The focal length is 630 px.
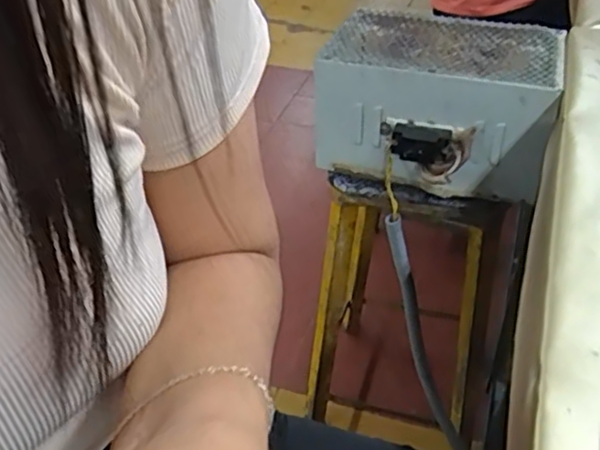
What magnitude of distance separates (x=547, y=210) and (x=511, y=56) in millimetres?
312

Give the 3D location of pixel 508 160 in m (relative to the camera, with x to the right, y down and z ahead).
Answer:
(0.261, -0.081, 0.778)

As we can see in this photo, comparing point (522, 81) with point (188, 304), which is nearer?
point (188, 304)

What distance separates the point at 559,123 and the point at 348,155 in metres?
0.28

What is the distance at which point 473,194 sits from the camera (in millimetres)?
818

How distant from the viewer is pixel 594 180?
0.57 metres

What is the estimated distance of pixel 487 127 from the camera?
2.479 ft

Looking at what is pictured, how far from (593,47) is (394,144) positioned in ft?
0.90

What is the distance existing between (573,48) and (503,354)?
0.60 meters

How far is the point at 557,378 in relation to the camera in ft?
1.31

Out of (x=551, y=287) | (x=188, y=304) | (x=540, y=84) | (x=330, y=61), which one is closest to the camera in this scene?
(x=188, y=304)

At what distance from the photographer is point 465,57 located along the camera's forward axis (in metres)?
0.80

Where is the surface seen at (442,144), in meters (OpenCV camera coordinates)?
(0.177, -0.100, 0.772)

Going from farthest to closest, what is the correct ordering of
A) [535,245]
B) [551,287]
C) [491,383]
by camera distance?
1. [491,383]
2. [535,245]
3. [551,287]

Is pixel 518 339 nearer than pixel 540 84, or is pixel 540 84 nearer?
pixel 518 339

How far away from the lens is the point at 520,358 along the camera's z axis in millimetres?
449

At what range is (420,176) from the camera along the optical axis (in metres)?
0.81

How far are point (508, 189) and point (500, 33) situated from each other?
22.2 centimetres

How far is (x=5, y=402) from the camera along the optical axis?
0.22 meters

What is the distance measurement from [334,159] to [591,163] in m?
0.36

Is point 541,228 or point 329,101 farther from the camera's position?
point 329,101

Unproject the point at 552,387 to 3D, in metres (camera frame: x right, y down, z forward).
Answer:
(0.162, 0.104, 0.393)

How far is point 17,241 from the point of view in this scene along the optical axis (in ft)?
0.67
